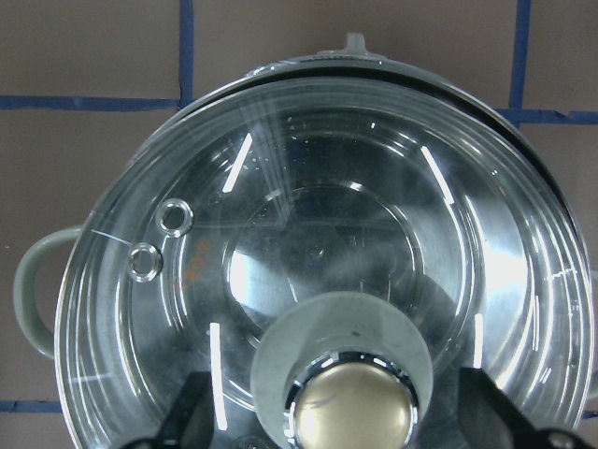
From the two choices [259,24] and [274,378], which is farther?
[259,24]

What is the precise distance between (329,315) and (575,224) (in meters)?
0.114

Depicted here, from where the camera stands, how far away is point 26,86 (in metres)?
0.311

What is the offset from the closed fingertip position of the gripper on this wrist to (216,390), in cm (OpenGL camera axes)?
(-5.1, -2.0, -4.4)

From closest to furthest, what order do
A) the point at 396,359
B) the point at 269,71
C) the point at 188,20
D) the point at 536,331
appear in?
1. the point at 396,359
2. the point at 269,71
3. the point at 536,331
4. the point at 188,20

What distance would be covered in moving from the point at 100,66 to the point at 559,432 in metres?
0.333

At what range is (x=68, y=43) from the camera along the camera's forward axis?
307mm

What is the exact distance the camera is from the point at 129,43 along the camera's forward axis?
0.308 metres

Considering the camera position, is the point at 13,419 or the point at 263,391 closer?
the point at 263,391

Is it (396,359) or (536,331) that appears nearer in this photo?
(396,359)

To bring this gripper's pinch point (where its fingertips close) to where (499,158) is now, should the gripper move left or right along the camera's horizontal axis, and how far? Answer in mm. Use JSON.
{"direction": "right", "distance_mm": 71}

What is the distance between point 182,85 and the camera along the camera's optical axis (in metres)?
0.312

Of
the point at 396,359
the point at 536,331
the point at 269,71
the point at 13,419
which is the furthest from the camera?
the point at 13,419

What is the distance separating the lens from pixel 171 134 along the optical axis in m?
0.177

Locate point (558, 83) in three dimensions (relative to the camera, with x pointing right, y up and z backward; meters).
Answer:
(0.187, 0.102, -0.315)

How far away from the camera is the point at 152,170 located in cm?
18.3

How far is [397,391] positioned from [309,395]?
0.028m

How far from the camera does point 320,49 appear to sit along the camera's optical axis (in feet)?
1.017

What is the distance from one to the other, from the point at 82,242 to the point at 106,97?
0.168m

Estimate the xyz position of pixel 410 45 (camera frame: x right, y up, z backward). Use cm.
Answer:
(7.8, 12.8, -31.0)

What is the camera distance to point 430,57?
31.2 cm

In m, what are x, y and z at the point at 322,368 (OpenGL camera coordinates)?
(0.007, -0.045, -0.138)

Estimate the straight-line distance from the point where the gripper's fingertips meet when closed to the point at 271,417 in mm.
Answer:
26

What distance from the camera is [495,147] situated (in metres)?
0.180

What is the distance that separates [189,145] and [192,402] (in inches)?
4.06

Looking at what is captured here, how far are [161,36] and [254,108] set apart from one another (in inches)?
6.81

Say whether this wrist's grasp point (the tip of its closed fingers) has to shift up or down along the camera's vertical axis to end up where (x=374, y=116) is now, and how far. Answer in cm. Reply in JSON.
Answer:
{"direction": "up", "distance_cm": 10.3}
